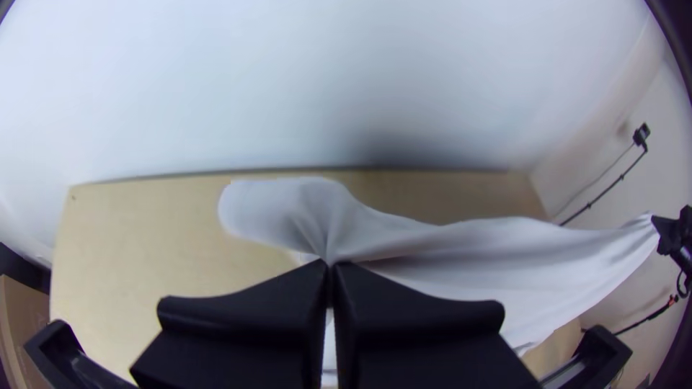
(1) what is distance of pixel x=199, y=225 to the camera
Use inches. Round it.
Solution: 13 in
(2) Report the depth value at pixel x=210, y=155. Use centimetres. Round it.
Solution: 36 cm
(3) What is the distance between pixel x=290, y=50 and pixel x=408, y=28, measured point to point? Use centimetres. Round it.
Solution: 15 cm
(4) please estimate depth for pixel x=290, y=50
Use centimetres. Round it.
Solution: 25 cm
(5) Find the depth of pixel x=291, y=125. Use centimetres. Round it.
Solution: 35 cm
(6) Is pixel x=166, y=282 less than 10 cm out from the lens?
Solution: No
